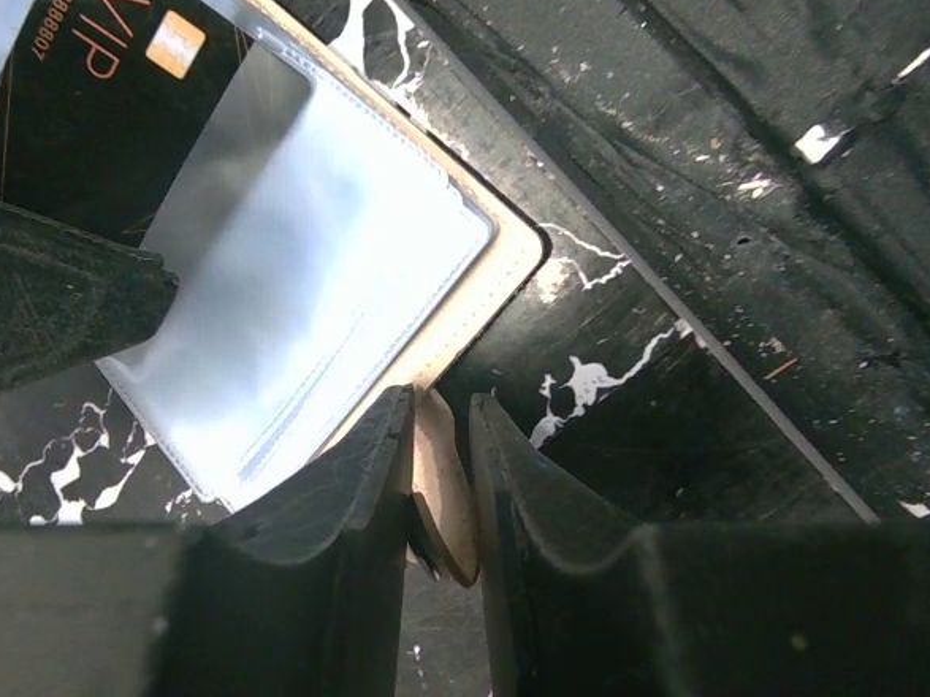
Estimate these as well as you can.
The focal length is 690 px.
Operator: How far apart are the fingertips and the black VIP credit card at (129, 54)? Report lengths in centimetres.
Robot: 9.9
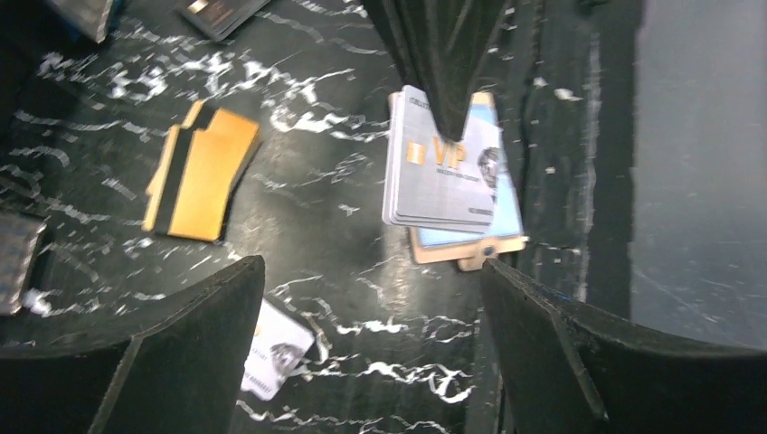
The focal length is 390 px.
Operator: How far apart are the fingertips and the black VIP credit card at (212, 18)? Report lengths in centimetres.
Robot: 30.3
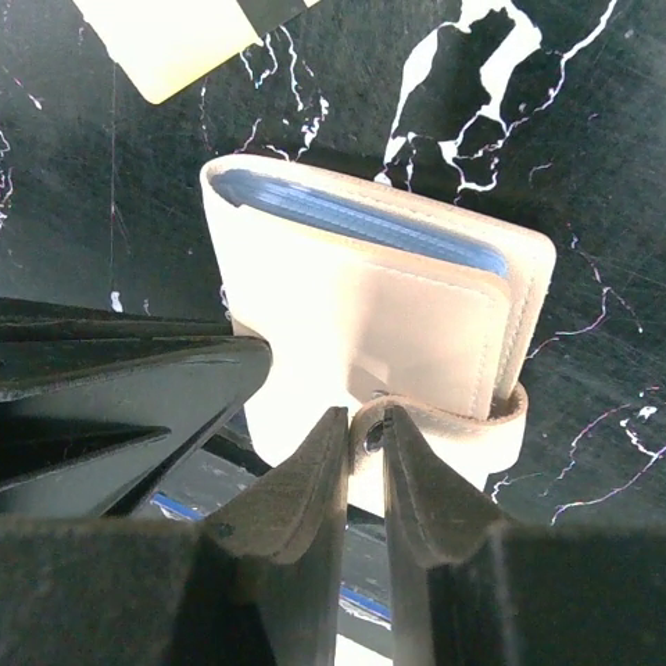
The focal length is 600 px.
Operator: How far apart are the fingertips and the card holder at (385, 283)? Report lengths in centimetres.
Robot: 3.7
